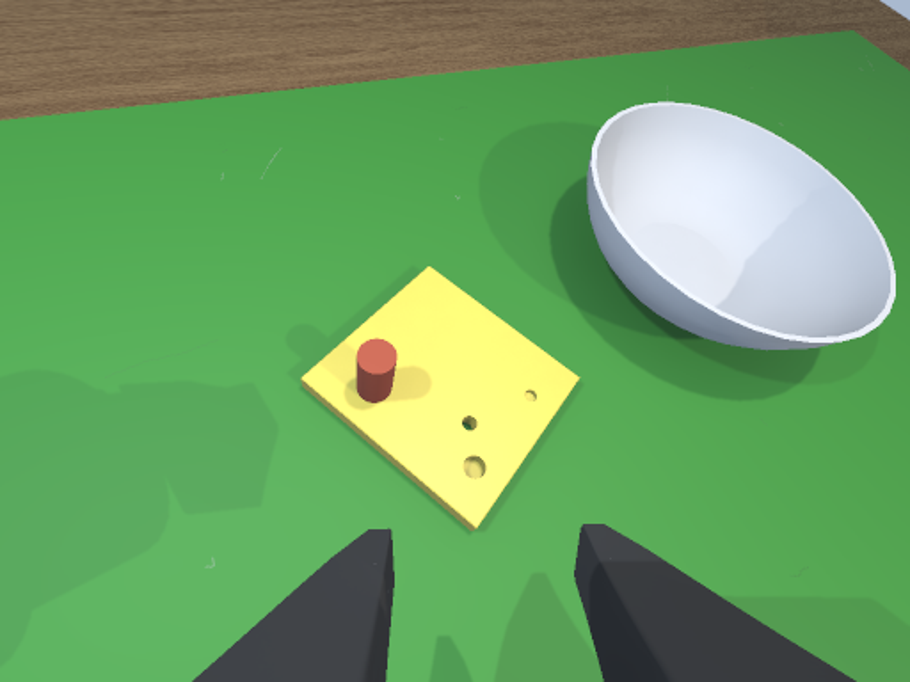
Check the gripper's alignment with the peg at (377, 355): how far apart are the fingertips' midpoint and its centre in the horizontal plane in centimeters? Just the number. 8.2
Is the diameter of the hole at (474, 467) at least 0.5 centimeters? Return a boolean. True
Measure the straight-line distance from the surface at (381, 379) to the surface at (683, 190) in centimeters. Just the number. 26.9
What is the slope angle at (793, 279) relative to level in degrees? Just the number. 44
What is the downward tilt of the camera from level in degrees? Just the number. 58
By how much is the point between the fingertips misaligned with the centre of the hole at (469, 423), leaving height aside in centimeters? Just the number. 6.5
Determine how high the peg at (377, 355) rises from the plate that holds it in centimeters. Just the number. 3.1
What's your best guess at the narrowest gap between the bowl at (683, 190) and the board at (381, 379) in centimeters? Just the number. 5.5
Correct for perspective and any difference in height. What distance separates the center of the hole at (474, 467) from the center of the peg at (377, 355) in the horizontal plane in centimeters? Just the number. 5.9
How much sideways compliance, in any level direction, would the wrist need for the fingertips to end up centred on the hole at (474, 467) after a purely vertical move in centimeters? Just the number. 4.7
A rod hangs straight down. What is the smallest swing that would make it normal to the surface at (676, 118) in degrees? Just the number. 75
